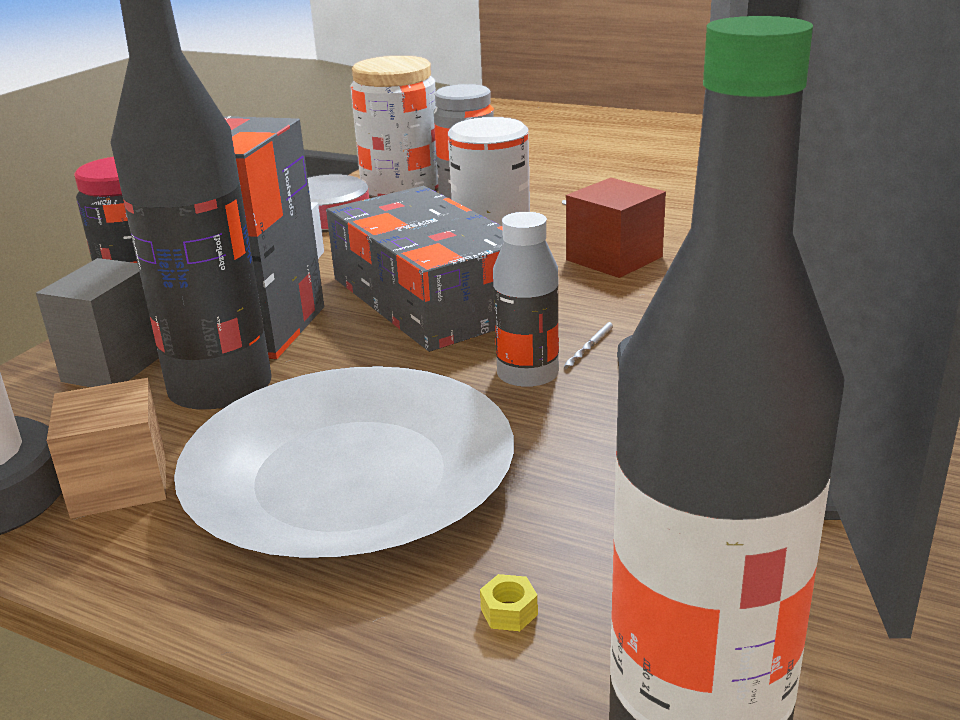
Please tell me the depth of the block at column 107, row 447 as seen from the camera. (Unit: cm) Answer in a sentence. The block at column 107, row 447 is at a depth of 58.0 centimetres.
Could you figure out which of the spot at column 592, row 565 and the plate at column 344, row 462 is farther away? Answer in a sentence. From the camera's viewpoint, the farther of the spot at column 592, row 565 and the plate at column 344, row 462 is the plate at column 344, row 462.
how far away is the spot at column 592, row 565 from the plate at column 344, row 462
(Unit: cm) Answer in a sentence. As the crow flies, the plate at column 344, row 462 to the spot at column 592, row 565 is 17.8 centimetres.
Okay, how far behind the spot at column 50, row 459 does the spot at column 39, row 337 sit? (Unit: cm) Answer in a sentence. The spot at column 39, row 337 is farther from the camera than the spot at column 50, row 459 by 216.8 centimetres.
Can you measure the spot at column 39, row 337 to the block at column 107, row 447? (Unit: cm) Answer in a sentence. The estimated distance from the block at column 107, row 447 to the spot at column 39, row 337 is 241.2 centimetres.
